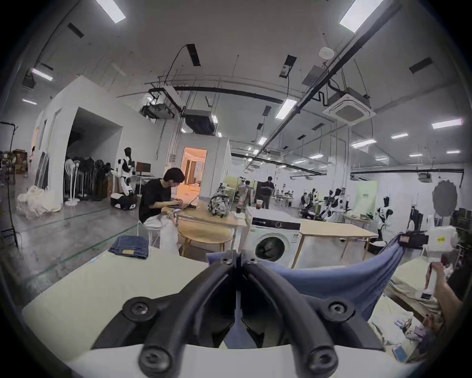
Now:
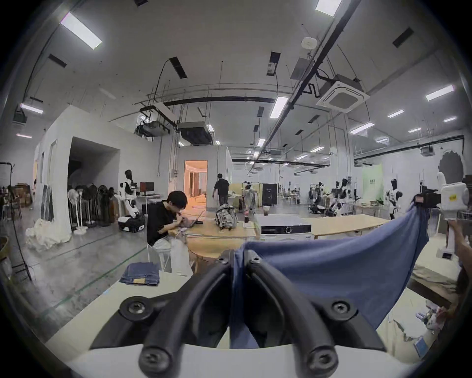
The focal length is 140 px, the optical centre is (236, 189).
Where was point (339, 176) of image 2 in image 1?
[334, 185]
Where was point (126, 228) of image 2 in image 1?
[118, 205]
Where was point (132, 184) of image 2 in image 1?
[130, 162]
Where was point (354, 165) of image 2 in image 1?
[350, 178]
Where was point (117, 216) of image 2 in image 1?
[110, 192]
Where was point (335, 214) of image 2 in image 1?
[324, 220]
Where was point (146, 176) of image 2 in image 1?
[144, 157]
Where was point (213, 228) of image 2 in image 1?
[206, 214]
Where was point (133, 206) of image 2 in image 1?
[127, 184]
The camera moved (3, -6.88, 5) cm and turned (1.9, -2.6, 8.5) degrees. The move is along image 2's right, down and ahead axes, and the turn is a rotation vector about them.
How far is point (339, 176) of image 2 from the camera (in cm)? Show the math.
Same point in image 1: (334, 185)
Lens distortion: too large to triangulate
Depth ≈ 540.3 cm
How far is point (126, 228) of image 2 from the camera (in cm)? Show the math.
Same point in image 1: (118, 205)
Lens distortion: too large to triangulate
Depth ≈ 266.9 cm
